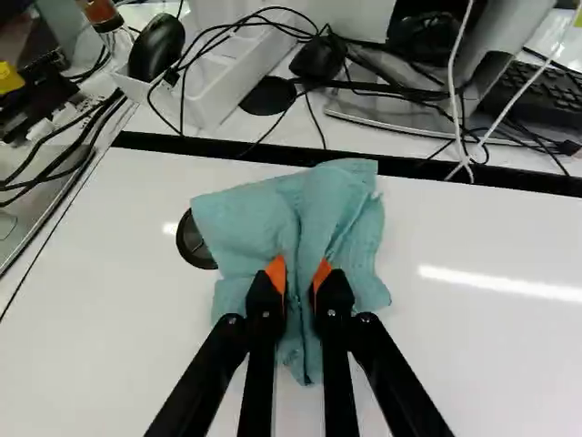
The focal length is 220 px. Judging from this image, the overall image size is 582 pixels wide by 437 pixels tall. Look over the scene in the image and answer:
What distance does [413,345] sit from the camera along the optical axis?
0.179 metres

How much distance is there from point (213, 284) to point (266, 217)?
0.285 feet

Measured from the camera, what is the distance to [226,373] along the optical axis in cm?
11.4

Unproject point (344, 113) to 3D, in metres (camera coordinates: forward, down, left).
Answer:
(0.289, -0.151, -0.061)

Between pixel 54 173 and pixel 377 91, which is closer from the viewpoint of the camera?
pixel 377 91

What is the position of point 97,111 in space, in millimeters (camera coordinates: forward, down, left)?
(372, -201, 353)

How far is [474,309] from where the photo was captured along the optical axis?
19.1 cm

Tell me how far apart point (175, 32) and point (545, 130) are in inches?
19.20

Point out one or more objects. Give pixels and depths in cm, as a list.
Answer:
- table (491, 365): 17.1 cm
- round black disc (192, 244): 22.3 cm
- green towel (246, 209): 18.4 cm

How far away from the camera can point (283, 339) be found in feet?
0.498

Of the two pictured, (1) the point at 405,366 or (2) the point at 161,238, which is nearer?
(1) the point at 405,366

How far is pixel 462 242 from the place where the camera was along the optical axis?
21.8cm

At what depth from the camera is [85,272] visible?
21.3cm

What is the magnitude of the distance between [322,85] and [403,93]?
112 mm

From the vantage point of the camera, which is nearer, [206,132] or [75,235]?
[75,235]

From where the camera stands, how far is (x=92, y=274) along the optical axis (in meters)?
0.212

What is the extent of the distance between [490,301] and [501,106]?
0.781 feet

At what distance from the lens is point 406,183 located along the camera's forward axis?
0.825ft
